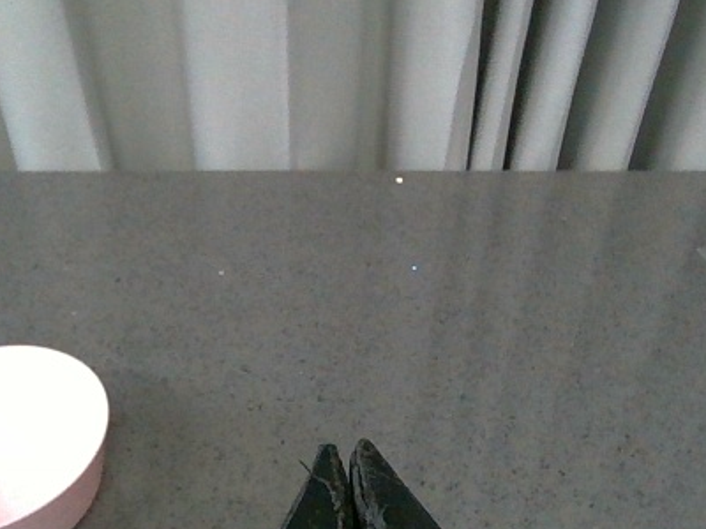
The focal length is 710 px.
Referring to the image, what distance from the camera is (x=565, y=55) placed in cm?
60.2

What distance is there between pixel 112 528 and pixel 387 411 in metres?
0.16

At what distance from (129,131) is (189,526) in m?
0.43

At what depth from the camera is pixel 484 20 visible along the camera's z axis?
595 mm

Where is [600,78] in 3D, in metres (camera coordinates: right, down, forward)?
(0.212, -0.160, 0.634)

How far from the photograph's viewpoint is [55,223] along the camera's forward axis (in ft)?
1.88

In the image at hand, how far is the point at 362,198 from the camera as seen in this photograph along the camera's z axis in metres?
0.63

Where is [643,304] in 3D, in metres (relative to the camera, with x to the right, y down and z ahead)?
(0.202, 0.028, 0.509)

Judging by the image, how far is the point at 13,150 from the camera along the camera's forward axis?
0.65 metres

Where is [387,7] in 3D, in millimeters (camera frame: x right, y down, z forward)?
(27, -212, 597)

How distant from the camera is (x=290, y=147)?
2.099 ft

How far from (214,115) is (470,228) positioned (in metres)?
0.25

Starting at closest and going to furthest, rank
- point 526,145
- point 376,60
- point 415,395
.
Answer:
1. point 415,395
2. point 376,60
3. point 526,145

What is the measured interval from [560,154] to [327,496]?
0.65 meters

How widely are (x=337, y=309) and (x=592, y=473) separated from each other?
0.19 m

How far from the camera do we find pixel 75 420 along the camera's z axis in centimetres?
35.5

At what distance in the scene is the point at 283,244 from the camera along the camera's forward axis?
1.825 feet

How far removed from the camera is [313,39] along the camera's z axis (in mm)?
592

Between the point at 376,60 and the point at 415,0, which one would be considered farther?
the point at 376,60

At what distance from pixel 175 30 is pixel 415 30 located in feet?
0.66

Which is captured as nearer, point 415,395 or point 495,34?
point 415,395

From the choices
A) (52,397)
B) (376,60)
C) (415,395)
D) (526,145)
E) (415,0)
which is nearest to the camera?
(52,397)
